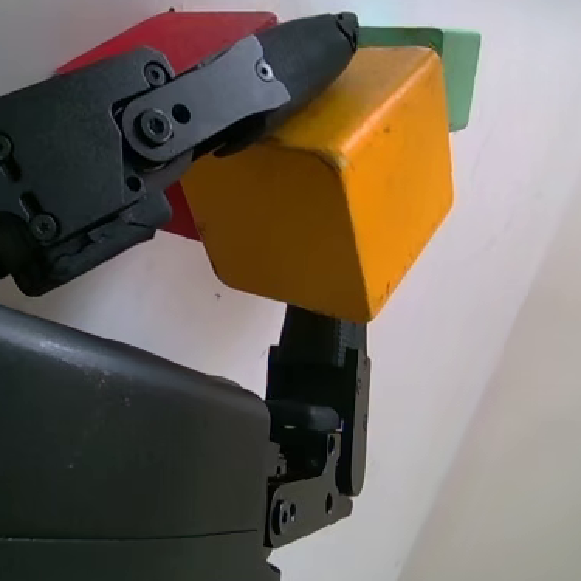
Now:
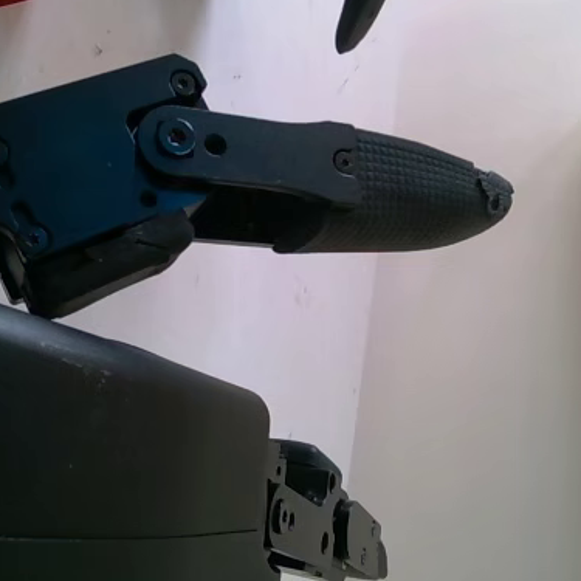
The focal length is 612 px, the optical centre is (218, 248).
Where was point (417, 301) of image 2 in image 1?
[515, 476]
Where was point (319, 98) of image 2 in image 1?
[462, 267]
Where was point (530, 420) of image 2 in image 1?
out of view
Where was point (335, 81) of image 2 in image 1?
[486, 247]
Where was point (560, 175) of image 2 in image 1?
out of view
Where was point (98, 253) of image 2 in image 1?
on the gripper
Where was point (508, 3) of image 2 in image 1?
out of view
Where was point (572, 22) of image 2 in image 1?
out of view
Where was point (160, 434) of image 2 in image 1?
on the gripper
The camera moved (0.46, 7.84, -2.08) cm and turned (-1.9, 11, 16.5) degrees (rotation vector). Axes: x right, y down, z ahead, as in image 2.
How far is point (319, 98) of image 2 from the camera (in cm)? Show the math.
Same point in image 1: (462, 267)
Lens distortion: small
Without the rotation = (462, 267) rotated by (1.9, -11, -16.5) degrees = (329, 196)
Disparity in y = 196 − 98 = 98 px
Pixels from centre = 196 − 248 = -52 px
Depth = (focal length × move down − pixels from centre × move ahead) / disparity = (612 × 7.84 − (-52) × (-2.08)) / 98 = (4798.08 − 108.16) / 98 = 4689.92 / 98 = 47.9 cm
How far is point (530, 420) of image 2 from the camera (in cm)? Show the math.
Same point in image 1: out of view, so can't triangulate
Estimated depth ≈ 64.6 cm
